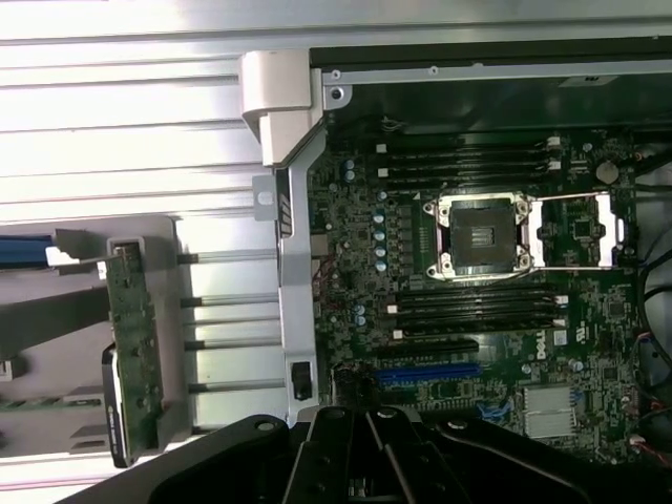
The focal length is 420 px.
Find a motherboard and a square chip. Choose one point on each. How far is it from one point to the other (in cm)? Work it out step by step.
Motherboard: at (475, 259), depth ≈ 36.0 cm
Square chip: at (484, 236), depth ≈ 36.0 cm
Offset across the image ≈ 2.2 cm
Depth offset = 36.0 - 36.0 = 0.0 cm
Straight-line distance = √(offset across the image² + depth offset²) = √(2.2² + 0.0²) = 2.2 cm
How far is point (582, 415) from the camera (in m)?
0.370
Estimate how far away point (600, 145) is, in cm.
36.2
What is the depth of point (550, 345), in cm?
36.7
